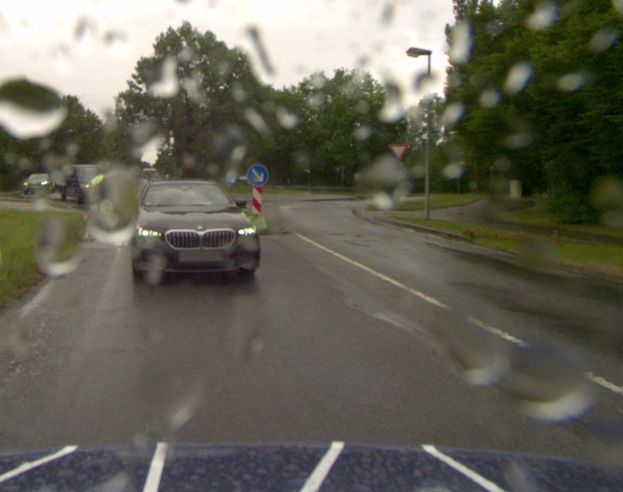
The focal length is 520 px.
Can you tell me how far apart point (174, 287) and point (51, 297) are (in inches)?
71.0

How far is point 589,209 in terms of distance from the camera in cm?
2088

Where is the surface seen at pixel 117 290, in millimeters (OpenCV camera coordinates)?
(-2828, 690, 7219)

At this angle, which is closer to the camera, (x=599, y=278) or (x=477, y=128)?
(x=599, y=278)

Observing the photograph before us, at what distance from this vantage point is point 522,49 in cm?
1841

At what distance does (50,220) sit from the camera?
13589mm

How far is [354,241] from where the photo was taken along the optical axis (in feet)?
47.3

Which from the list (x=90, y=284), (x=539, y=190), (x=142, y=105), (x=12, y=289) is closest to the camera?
(x=12, y=289)

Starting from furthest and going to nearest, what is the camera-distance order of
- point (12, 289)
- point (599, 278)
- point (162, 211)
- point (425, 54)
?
point (425, 54) > point (599, 278) > point (162, 211) > point (12, 289)

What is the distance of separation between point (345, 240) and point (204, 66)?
23675mm

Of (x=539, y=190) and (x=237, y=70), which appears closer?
(x=237, y=70)

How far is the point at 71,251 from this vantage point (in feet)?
33.1

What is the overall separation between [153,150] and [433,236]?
31196 millimetres

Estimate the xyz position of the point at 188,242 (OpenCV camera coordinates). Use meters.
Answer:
(-1.74, -0.03, 7.16)

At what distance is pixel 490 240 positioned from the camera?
1558 cm

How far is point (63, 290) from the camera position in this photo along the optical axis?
6963mm

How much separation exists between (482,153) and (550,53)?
27.3 feet

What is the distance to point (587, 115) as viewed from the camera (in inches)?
661

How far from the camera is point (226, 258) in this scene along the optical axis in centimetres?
736

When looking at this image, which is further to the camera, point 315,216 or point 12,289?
point 315,216

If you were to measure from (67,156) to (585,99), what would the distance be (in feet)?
160

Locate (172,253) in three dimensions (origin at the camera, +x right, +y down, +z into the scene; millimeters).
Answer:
(-1913, 119, 6921)

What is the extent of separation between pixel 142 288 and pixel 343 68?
211 ft
